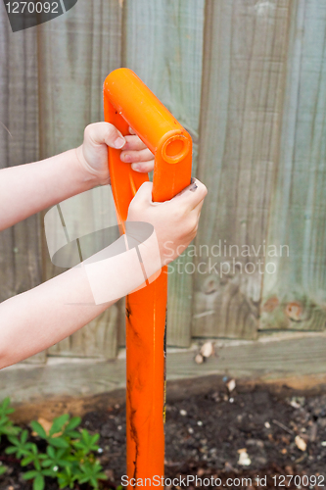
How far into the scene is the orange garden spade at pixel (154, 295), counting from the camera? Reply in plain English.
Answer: From where the picture was taken, the orange garden spade at pixel (154, 295) is about 29.2 in away.
